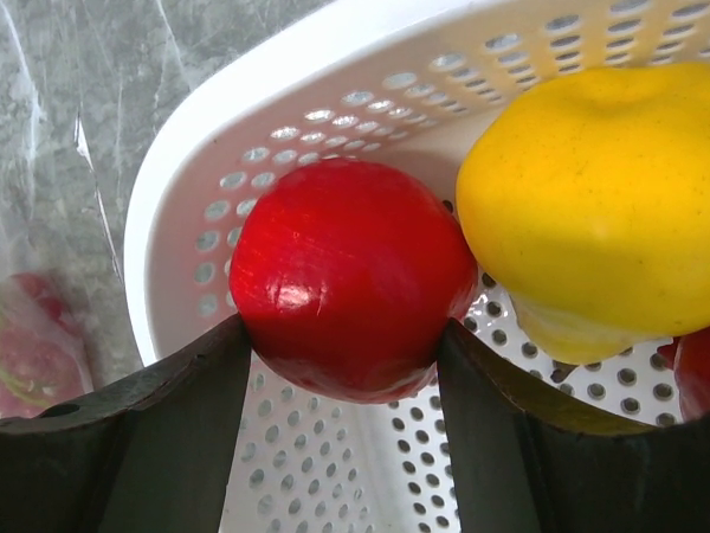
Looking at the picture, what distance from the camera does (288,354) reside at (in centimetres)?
13.0

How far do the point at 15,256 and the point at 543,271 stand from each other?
1.156ft

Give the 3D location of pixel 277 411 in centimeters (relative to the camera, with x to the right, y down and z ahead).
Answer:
(-3.0, 5.6, 18.1)

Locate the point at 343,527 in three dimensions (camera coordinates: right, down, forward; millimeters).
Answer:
(-5, 117, 206)

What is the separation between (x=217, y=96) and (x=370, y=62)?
0.038 metres

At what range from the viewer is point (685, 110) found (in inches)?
3.74

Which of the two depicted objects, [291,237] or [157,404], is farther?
[291,237]

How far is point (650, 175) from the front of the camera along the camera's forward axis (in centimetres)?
9.2

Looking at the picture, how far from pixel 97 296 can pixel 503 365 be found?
0.277 m

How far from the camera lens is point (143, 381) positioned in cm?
9.2

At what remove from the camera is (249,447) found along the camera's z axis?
0.555 feet

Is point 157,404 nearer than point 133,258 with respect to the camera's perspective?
Yes

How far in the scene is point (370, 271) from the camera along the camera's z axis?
12.2 cm

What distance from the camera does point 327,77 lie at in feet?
0.322

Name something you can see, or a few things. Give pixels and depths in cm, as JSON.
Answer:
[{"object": "red apple", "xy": [350, 274], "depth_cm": 12.2}, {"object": "yellow citrus", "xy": [599, 190], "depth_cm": 9.7}]

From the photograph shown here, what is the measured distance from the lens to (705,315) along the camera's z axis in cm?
10.0

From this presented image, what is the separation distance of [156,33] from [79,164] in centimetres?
9.6

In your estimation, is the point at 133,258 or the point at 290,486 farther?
the point at 290,486
